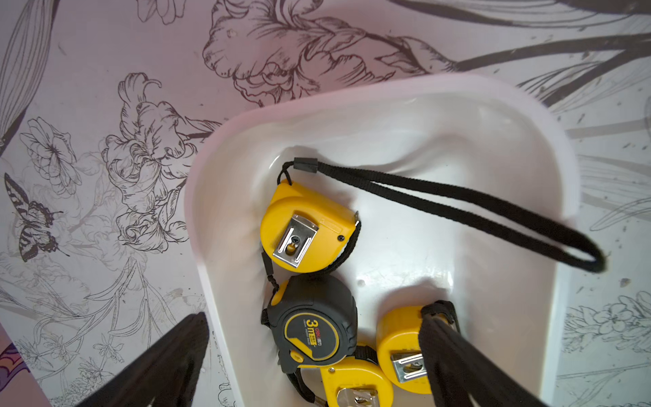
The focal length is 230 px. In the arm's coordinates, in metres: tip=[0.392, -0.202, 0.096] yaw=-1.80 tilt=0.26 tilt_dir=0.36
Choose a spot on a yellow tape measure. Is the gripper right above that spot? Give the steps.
Yellow tape measure: pixel (307, 229)
Where the gripper would land: (331, 259)
Offset right in the image: about -0.015 m
Offset up in the image: about 0.019 m
Image right, in the arm's axes = (cos(yaw), sin(yaw)) = (cos(-1.80), sin(-1.80)) = (-0.227, -0.974)
Image up, in the arm's axes = (-sin(yaw), cos(yaw)) = (0.974, -0.227)
Move = offset right * image right + offset up * image up = -0.015 * (-0.227, -0.974) + 0.019 * (0.974, -0.227) = (0.022, 0.010) m
Target = tip + move = (0.392, -0.202) + (0.022, 0.010) = (0.414, -0.192) m
Distance to move = sqrt(0.022^2 + 0.010^2) = 0.024 m
Lined up (within 0.02 m)? 0.024 >= 0.02, so no
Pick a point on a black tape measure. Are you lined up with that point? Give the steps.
Black tape measure: pixel (313, 327)
Where the gripper would land: (331, 259)
Offset right in the image: about -0.010 m
Offset up in the image: about -0.045 m
Image right, in the arm's axes = (cos(yaw), sin(yaw)) = (cos(-1.80), sin(-1.80)) = (-0.227, -0.974)
Image up, in the arm's axes = (-sin(yaw), cos(yaw)) = (0.974, -0.227)
Move = offset right * image right + offset up * image up = -0.010 * (-0.227, -0.974) + (-0.045) * (0.974, -0.227) = (-0.042, 0.020) m
Target = tip + move = (0.392, -0.202) + (-0.042, 0.020) = (0.350, -0.182) m
Distance to move = sqrt((-0.042)^2 + 0.020^2) = 0.047 m
Lined up (within 0.02 m)? 0.047 >= 0.02, so no
